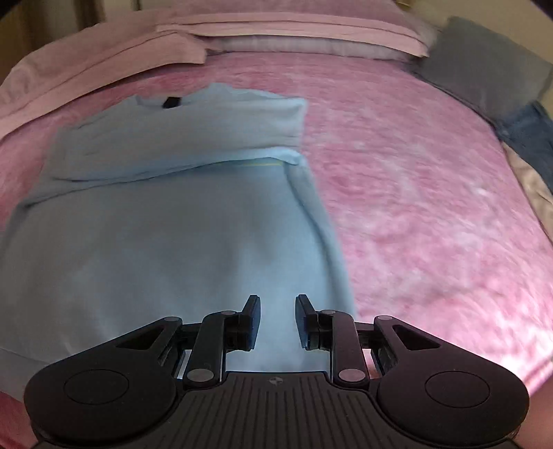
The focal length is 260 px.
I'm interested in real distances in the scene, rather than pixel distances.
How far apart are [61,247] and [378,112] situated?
20.17 inches

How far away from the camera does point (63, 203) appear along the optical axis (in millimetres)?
243

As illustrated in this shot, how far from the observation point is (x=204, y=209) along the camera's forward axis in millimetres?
246

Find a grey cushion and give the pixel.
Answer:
(484, 69)

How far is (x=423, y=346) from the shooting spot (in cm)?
6.4

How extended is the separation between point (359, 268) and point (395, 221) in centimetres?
7.7

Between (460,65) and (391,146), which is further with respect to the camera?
(460,65)

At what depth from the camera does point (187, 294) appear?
198 mm

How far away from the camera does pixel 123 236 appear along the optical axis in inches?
8.81

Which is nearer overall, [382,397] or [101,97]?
[382,397]

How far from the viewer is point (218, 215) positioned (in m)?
0.24

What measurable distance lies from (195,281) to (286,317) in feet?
0.26

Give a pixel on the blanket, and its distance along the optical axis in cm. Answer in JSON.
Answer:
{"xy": [431, 207], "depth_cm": 27.0}

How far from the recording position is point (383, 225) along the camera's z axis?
0.819 feet

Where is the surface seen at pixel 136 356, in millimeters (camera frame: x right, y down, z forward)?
(-37, 30, 56)

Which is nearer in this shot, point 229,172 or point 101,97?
point 229,172

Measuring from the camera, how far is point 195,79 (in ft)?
1.42

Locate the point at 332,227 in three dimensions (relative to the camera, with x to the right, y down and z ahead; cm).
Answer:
(5.3, -1.4, 24.3)

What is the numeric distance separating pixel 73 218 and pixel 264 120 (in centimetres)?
27.6
